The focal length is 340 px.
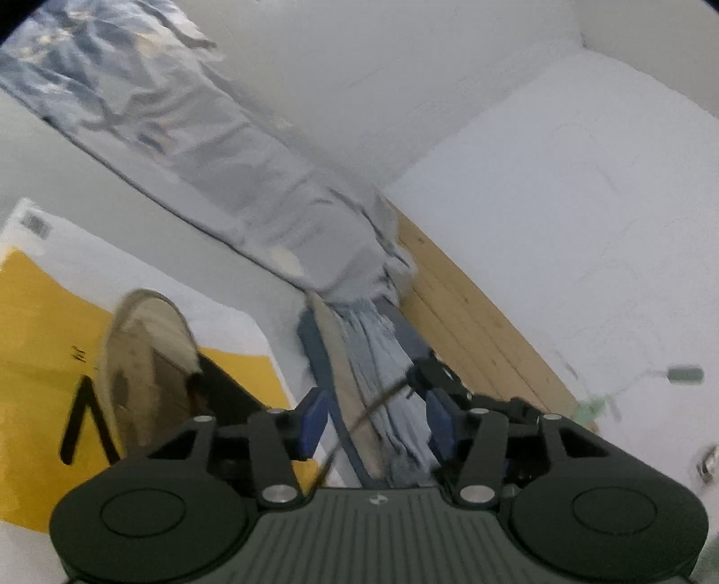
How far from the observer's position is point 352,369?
0.557m

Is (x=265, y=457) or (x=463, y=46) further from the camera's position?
(x=463, y=46)

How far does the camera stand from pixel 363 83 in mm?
1222

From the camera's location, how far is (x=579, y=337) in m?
1.060

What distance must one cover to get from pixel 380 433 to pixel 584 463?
44.6cm

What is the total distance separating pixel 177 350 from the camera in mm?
232

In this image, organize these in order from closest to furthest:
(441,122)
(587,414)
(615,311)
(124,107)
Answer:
1. (124,107)
2. (587,414)
3. (615,311)
4. (441,122)

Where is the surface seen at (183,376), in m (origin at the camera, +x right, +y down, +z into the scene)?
(-0.146, 0.046, 0.219)

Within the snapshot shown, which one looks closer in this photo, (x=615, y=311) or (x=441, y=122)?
(x=615, y=311)

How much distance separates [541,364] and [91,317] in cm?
116.2

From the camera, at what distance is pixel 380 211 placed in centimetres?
137.3

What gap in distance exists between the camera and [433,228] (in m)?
1.470

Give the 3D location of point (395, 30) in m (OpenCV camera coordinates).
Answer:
(0.075, -1.250, 1.079)

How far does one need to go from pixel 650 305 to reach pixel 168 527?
1.415 m

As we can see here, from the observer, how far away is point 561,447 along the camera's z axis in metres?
0.072

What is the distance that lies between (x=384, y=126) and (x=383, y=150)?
12.7 cm

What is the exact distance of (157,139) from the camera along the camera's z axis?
0.515 m

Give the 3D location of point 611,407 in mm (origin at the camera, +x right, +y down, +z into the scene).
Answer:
(807, 317, 927)

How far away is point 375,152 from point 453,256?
657 millimetres

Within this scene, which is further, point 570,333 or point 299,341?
point 570,333

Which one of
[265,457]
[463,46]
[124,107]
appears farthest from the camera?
[463,46]

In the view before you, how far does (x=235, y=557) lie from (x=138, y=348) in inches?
7.19

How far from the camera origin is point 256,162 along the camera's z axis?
777 millimetres
